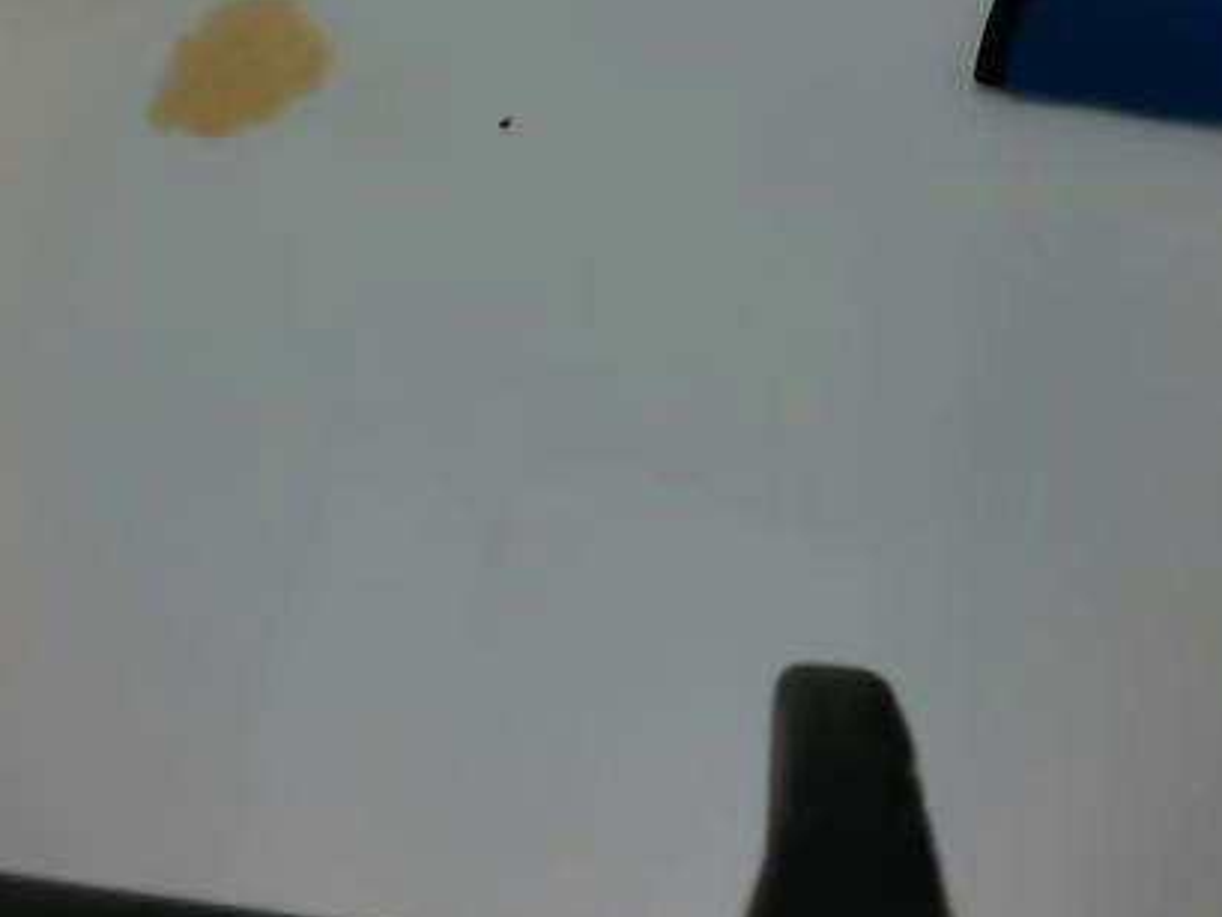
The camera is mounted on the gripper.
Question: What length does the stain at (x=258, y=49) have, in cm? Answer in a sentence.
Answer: Measured end to end, the stain at (x=258, y=49) is approximately 6.2 centimetres.

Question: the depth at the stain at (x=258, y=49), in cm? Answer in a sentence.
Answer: The camera's distance to the stain at (x=258, y=49) comes out to 60.2 centimetres.

